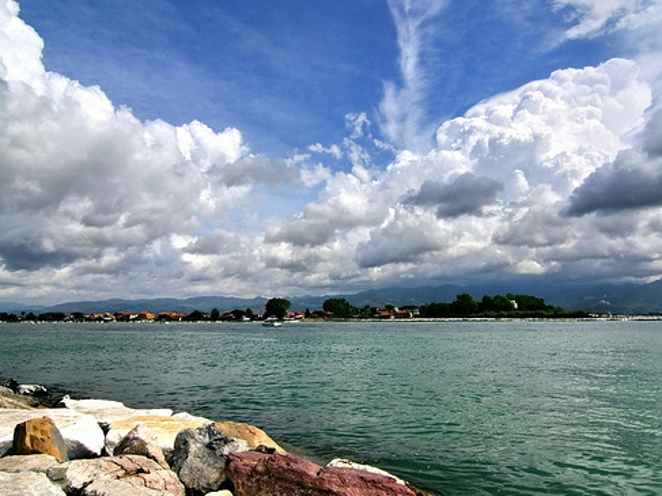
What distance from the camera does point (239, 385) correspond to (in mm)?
39062

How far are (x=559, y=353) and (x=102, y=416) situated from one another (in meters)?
54.8

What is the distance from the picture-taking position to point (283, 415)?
87.8 ft

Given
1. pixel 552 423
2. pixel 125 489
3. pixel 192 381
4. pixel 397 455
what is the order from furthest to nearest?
pixel 192 381 > pixel 552 423 > pixel 397 455 > pixel 125 489

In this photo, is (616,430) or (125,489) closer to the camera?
(125,489)

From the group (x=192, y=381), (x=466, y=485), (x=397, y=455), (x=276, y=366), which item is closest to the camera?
(x=466, y=485)

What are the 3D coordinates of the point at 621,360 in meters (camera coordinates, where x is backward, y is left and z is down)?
(-50.20, -30.26, 11.82)

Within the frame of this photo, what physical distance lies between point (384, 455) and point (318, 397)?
14058 mm

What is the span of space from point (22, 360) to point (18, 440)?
199 ft

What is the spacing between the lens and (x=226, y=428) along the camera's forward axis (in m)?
15.3

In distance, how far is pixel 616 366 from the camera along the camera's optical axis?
148ft

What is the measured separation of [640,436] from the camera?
19.2 meters

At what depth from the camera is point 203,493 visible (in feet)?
40.3

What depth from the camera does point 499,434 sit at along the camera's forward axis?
2035cm

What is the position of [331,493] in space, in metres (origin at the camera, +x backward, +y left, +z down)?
(-10.65, -0.03, 5.16)

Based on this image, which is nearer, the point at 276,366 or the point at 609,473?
the point at 609,473

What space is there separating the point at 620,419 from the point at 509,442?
731 cm

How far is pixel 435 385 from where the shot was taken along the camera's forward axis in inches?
1386

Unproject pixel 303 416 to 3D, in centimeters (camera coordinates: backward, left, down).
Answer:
(-2613, 133, 867)

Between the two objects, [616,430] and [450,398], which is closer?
[616,430]

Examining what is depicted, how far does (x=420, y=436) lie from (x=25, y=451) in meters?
13.8

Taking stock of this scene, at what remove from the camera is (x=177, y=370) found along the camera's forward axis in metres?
51.7

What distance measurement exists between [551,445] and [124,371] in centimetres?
4406
